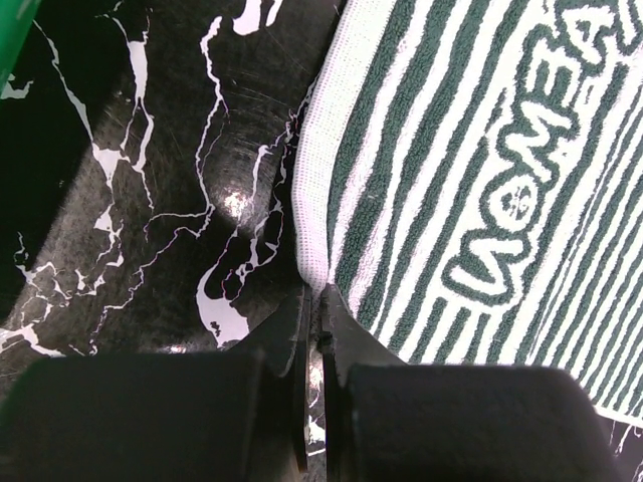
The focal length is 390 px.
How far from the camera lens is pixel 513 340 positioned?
222mm

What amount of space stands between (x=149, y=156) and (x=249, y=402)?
115 millimetres

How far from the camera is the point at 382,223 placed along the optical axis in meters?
0.169

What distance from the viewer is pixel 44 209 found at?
0.398ft

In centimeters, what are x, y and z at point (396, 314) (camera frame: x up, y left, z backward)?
(-3.3, -3.4, -18.3)

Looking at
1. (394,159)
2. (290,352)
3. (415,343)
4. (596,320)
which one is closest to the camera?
(290,352)

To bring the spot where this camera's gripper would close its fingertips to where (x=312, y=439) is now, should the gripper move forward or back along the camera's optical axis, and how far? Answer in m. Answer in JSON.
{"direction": "back", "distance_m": 0.053}

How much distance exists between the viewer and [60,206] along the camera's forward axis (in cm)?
12.3

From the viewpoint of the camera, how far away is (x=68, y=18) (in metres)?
0.113

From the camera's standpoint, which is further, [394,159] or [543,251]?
[543,251]

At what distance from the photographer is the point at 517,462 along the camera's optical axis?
0.029 metres

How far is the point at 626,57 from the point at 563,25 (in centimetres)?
5.2

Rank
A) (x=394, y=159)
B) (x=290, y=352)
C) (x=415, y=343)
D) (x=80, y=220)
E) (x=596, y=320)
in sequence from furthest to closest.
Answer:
1. (x=596, y=320)
2. (x=415, y=343)
3. (x=394, y=159)
4. (x=80, y=220)
5. (x=290, y=352)

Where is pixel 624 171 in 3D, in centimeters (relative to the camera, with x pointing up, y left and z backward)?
(4.3, -17.7, -22.8)

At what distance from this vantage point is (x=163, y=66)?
4.95 inches

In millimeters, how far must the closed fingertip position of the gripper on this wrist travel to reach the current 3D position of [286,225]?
30

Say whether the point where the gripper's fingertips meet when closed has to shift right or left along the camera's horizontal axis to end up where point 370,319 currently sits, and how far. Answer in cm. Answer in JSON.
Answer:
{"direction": "right", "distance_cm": 2.3}

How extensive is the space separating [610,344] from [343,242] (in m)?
0.226

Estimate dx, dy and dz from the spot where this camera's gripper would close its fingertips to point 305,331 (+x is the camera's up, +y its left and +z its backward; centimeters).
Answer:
(-0.2, 0.2, 5.4)

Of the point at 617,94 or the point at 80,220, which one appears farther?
the point at 617,94

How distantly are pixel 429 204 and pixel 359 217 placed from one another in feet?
0.117

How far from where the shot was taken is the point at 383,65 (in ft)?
0.498

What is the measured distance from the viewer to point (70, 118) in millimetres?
119

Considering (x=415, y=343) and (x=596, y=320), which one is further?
(x=596, y=320)

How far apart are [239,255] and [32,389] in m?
0.118

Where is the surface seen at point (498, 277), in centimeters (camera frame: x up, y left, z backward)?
(-1.7, -9.2, -20.5)

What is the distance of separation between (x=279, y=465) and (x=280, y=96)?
0.398ft
